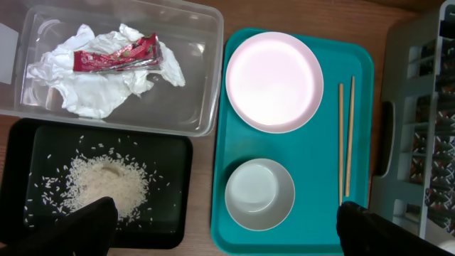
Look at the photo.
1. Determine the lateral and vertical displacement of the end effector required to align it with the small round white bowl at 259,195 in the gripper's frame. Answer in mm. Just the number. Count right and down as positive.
58, 228
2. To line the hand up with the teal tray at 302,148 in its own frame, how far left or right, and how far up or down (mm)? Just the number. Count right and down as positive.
143, 161
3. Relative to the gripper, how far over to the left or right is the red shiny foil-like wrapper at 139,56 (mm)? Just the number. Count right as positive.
-141
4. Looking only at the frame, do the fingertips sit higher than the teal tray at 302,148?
no
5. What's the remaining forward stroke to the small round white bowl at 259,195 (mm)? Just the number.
261
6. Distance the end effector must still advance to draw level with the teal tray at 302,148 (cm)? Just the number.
31.6
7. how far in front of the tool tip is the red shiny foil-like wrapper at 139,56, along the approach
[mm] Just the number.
305
